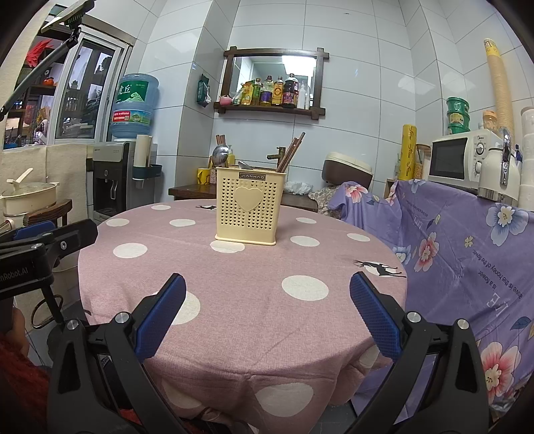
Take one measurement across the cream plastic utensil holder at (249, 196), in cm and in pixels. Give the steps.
Real size ≈ 13.0 cm
Opposite edges: (216, 202), (279, 209)
Apparent size = √((279 - 216)² + (209 - 202)²) = 63 px
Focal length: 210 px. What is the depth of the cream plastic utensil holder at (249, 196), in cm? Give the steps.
Distance = focal length × real size / apparent size = 210 × 13.0 / 63 = 43.3 cm
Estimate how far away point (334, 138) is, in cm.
125.3
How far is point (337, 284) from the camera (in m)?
0.305
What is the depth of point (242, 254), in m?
0.386
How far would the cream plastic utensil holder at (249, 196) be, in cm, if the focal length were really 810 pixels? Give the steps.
Distance = focal length × real size / apparent size = 810 × 13.0 / 63 = 167.1 cm
